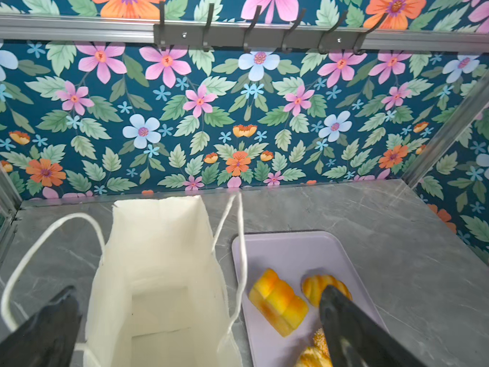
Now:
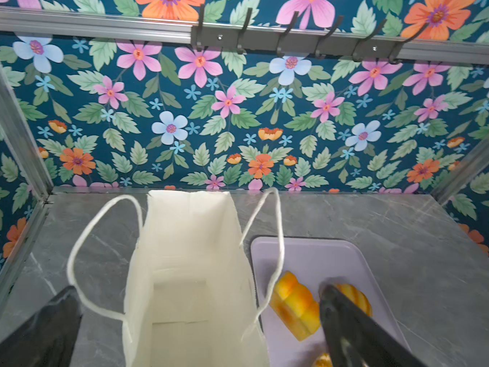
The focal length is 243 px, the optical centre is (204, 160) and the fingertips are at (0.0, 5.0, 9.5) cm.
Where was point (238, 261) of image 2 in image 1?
[211, 266]
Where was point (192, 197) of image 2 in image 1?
[161, 204]
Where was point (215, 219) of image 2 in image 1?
[188, 224]
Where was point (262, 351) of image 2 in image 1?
[235, 364]
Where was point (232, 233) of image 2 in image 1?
[205, 238]
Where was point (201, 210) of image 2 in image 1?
[172, 217]
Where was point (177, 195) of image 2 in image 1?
[145, 204]
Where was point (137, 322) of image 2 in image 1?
[108, 342]
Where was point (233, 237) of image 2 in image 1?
[206, 242]
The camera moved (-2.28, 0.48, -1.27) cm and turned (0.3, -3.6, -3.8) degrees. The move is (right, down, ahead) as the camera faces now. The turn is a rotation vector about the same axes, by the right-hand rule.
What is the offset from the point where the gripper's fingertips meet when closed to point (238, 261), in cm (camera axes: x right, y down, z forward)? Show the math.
Same point in image 1: (211, 266)
Lens distortion: small
With the camera's turn undone = (211, 266) rotated by (-0.3, 3.6, 3.8) degrees = (219, 269)
Parallax in x = 219 - 238 = -19 px
Pixels from centre = 219 - 204 = 15 px
Depth = (focal length * move right - pixels from centre * move ahead) / parallax = (243 * (-2.28) - 15 * (-1.27)) / (-19) = (-554.04 - (-19.05)) / (-19) = -534.99 / (-19) = 28.2 cm
Right of the camera: about 4.1 cm
Down from the camera: about 11.0 cm
Offset = (right, down, depth) - fingertips = (4.1, 11.0, 28.2) - (0.0, 5.0, 9.5) = (4.1, 6.0, 18.7) cm
Would the fingertips close on that exact spot? no
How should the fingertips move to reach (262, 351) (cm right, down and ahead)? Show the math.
Same point in image 1: (235, 364)
Lens distortion: small
With the camera's turn undone = (235, 364) rotated by (-0.3, 3.6, 3.8) degrees = (237, 370)
Parallax in x = 237 - 262 = -25 px
Pixels from centre = 237 - 204 = 33 px
Depth = (focal length * move right - pixels from centre * move ahead) / parallax = (243 * (-2.28) - 33 * (-1.27)) / (-25) = (-554.04 - (-41.91)) / (-25) = -512.13 / (-25) = 20.5 cm
Right of the camera: about 4.9 cm
Down from the camera: about 15.2 cm
Offset = (right, down, depth) - fingertips = (4.9, 15.2, 20.5) - (0.0, 5.0, 9.5) = (4.9, 10.2, 11.0) cm
Would the fingertips close on that exact spot? no
